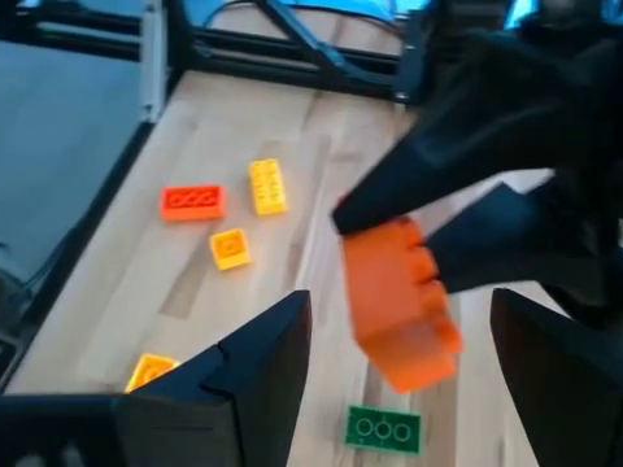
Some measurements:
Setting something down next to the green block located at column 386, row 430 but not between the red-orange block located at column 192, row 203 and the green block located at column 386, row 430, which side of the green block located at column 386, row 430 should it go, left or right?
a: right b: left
a
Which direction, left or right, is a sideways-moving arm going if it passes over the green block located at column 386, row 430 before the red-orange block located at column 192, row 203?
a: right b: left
b
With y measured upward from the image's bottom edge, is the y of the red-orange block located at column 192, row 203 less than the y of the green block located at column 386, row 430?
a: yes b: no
b
